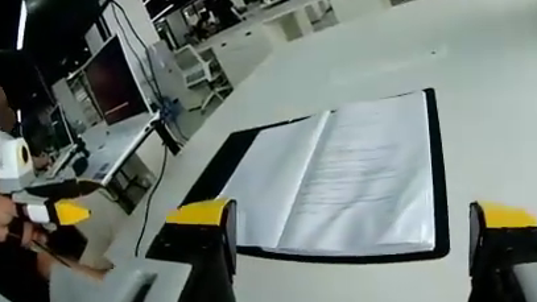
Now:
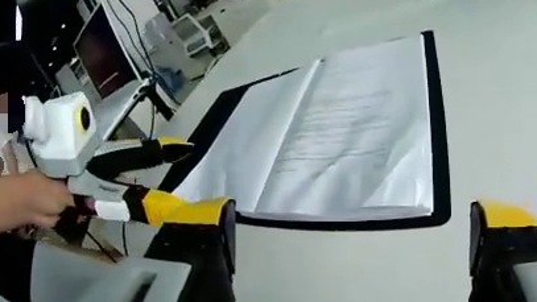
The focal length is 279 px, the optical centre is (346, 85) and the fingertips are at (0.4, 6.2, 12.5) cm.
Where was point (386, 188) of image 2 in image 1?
[396, 228]
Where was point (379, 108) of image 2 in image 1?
[387, 160]
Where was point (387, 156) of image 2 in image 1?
[396, 201]
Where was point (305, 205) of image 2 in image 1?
[326, 242]
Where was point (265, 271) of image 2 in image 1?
[290, 297]
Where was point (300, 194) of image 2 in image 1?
[320, 233]
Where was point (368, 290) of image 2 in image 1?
out of view
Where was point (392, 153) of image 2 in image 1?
[401, 199]
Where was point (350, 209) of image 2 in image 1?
[366, 245]
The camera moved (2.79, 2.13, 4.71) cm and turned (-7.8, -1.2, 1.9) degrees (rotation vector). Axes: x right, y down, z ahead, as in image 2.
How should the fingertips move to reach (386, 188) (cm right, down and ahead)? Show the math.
Match in image 1: (396, 228)
Lens distortion: too large to triangulate
Depth ≈ 22.5 cm
Right of the camera ≈ 3.4 cm
Down from the camera ≈ 8.8 cm
From the fingertips = (right, down, depth) - fingertips = (3.4, 8.8, 22.5) - (0.4, 6.2, 12.5) = (3.0, 2.6, 10.0) cm
Between the fingers? no
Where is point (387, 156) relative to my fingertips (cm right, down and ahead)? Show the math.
Match in image 1: (396, 201)
Lens distortion: too large to triangulate
Depth ≈ 25.6 cm
Right of the camera ≈ 3.9 cm
Down from the camera ≈ 6.7 cm
From the fingertips = (right, down, depth) - fingertips = (3.9, 6.7, 25.6) - (0.4, 6.2, 12.5) = (3.5, 0.5, 13.1) cm
Between the fingers? no
